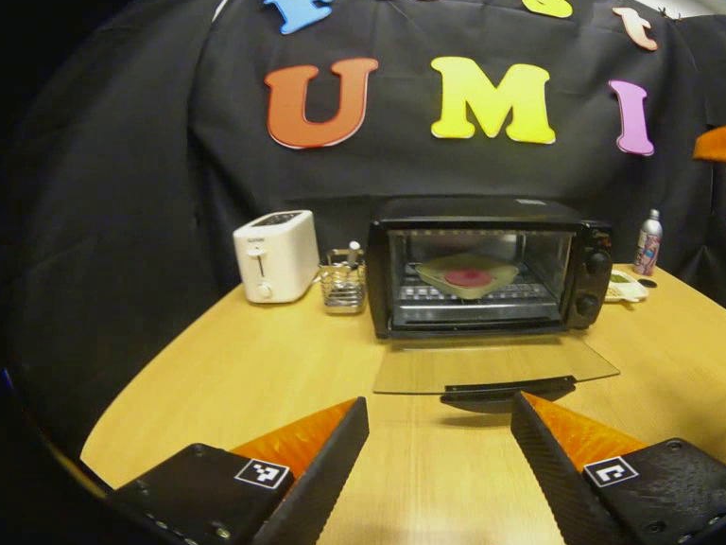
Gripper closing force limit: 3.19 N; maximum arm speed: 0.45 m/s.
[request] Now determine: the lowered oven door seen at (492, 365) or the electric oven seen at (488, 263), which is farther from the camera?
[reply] the electric oven
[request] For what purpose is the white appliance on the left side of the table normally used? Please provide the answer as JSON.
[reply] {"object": "toaster", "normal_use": "toasting slices of bread"}
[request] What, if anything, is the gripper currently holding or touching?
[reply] Nothing; the gripper is empty.
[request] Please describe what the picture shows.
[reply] The picture shows a black toaster oven with its door open on a wooden table, beside a white toaster and a small metal basket, with colourful letters on a black cloth behind them and an open gripper in the foreground.
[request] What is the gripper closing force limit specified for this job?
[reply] The gripper closing force limit is 3.19 N.
